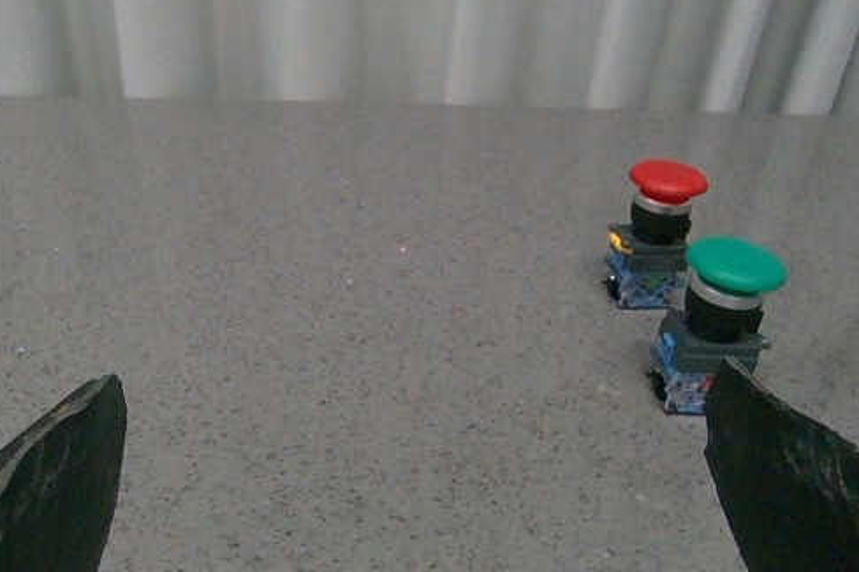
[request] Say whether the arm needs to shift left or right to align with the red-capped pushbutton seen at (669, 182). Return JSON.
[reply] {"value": "right"}
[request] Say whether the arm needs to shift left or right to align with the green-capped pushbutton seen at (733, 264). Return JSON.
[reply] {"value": "right"}
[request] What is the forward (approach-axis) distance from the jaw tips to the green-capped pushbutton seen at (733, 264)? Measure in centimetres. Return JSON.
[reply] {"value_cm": 16.1}
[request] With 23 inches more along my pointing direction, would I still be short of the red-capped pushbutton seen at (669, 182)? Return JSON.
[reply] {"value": false}
